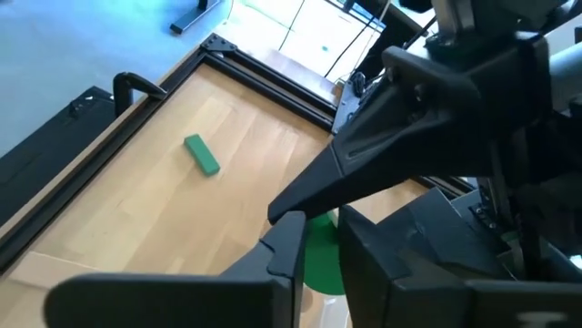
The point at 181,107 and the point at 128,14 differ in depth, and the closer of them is the point at 181,107.
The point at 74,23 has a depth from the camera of 59.3 inches.
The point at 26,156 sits 26.9 inches from the camera.
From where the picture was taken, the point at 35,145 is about 28.1 inches away.
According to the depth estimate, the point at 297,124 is 23.3 inches from the camera.
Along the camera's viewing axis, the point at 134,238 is 14.4 inches out.
